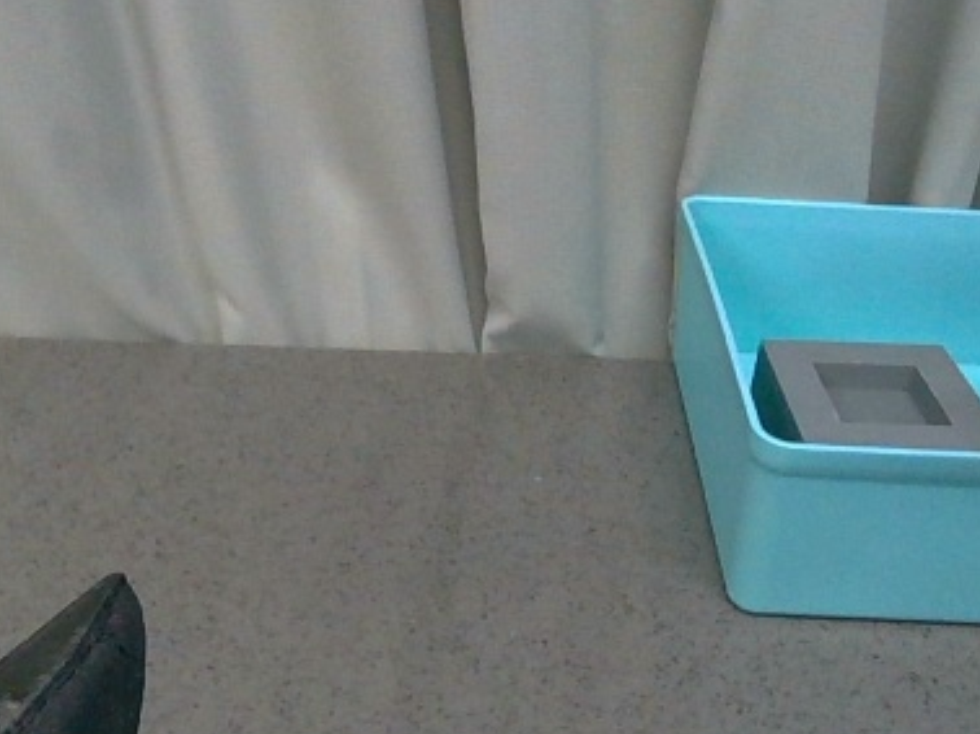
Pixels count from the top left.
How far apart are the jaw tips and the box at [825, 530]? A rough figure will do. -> 0.36 metres.
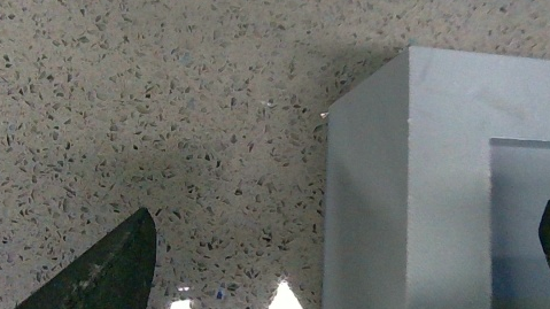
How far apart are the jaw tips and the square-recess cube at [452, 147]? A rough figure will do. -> 0.03 metres.
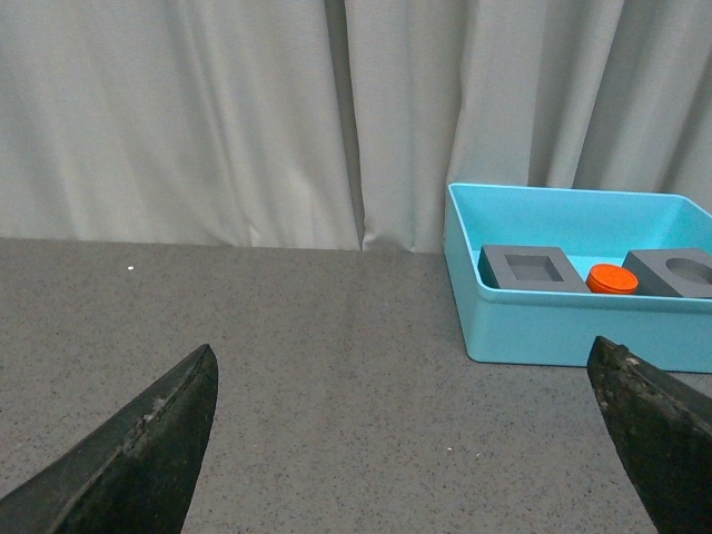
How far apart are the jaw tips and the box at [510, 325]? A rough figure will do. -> 0.36 metres.
